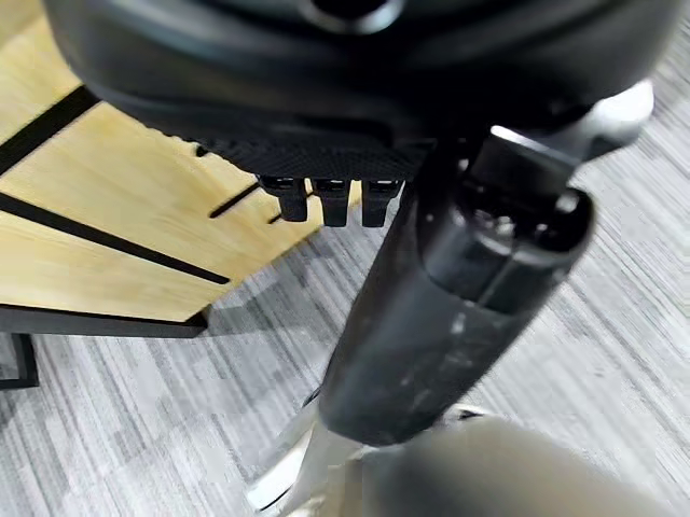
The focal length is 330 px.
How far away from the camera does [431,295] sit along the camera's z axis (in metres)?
0.06

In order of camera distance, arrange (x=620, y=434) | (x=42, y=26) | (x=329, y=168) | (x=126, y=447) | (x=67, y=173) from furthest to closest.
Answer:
(x=126, y=447)
(x=620, y=434)
(x=67, y=173)
(x=42, y=26)
(x=329, y=168)

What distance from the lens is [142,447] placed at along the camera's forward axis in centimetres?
60.6

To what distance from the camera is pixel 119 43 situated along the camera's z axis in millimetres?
46

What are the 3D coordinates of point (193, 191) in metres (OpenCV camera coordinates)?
(-0.170, -0.081, 0.331)

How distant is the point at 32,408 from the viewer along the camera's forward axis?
650 millimetres

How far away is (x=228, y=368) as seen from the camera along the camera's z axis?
61.5 centimetres

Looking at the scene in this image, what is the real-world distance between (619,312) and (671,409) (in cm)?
16.4

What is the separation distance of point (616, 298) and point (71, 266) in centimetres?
75.6

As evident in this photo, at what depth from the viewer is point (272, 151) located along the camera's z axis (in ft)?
0.25

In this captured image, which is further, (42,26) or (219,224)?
(219,224)

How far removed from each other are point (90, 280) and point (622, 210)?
0.81 metres

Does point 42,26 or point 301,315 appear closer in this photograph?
point 42,26

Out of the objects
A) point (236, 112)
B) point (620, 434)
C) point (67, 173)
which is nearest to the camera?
point (236, 112)

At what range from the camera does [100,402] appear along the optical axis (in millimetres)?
634

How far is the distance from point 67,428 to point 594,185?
1.11 meters

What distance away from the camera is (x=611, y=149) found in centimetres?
5.7

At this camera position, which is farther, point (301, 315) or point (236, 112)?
point (301, 315)

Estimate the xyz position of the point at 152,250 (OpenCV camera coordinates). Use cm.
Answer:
(-23.4, -2.3, 36.7)

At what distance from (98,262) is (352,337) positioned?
365 mm

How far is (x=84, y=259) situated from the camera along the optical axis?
31.7 centimetres

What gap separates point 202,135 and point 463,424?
0.11 m

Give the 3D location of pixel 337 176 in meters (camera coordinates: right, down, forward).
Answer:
(-0.006, -0.025, 0.085)
